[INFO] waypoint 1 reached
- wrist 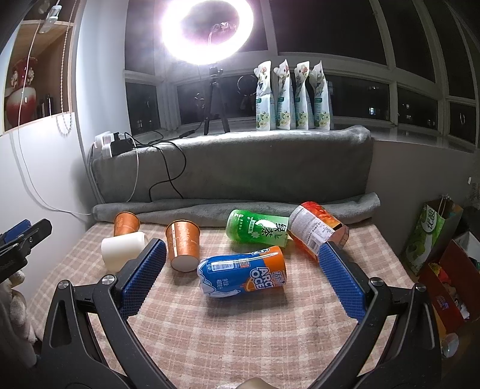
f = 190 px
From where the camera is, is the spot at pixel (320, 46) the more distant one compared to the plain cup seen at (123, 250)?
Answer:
Yep
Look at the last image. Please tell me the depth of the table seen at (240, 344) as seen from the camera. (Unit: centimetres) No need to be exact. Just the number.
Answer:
17
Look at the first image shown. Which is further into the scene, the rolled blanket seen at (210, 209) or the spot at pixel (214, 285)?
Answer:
rolled blanket seen at (210, 209)
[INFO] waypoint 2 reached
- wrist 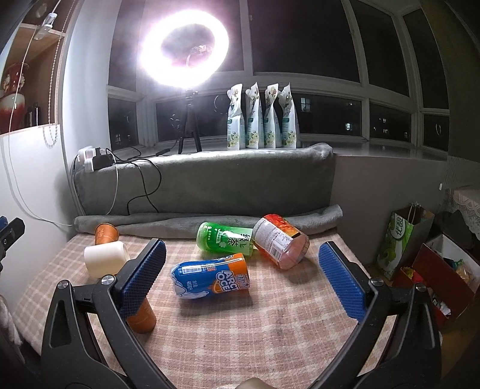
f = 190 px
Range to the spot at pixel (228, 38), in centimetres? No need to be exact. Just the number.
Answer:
41
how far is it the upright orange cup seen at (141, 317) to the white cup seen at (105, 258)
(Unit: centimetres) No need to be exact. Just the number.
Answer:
17
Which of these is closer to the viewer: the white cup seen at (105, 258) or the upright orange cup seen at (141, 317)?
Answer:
upright orange cup
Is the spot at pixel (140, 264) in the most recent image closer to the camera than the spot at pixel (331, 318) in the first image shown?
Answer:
Yep
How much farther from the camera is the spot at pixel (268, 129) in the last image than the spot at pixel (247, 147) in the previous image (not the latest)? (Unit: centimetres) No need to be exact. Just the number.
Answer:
19
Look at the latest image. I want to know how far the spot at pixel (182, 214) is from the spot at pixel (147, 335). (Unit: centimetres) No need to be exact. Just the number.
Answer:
33
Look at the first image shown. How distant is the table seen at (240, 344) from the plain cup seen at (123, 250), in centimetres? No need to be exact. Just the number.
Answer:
26
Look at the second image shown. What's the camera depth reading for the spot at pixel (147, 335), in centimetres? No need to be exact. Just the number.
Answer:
19
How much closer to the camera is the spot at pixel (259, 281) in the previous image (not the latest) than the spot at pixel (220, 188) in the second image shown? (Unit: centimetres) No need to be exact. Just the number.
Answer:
23
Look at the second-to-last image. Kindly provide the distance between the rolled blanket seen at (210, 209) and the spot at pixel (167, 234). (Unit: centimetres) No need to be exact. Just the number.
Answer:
12
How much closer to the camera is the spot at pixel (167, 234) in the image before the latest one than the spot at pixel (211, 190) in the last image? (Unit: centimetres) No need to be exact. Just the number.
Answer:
13
